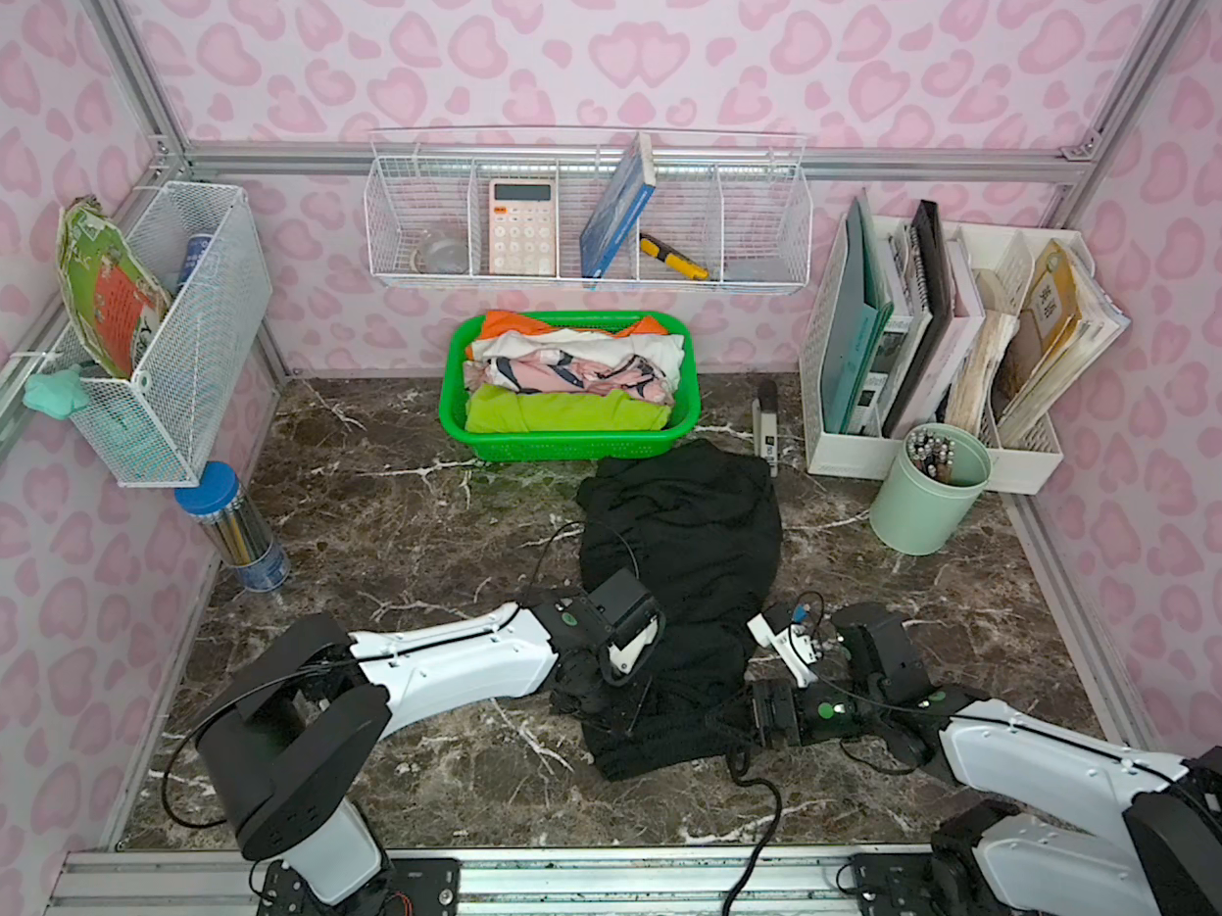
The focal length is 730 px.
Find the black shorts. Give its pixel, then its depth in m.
(711, 511), 1.039 m
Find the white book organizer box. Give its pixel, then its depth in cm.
(933, 350), 90.4 cm
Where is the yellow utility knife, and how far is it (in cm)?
(678, 263), 99.8 cm
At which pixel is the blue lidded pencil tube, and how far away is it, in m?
(239, 531), 0.885 m
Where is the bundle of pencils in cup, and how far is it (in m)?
(933, 455), 0.906 m
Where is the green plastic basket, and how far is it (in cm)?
(455, 334), 118.2 cm
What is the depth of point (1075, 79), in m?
0.91
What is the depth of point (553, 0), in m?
0.85
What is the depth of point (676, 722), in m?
0.84
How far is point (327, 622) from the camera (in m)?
0.49
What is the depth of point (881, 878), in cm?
75.5
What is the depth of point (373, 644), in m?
0.50
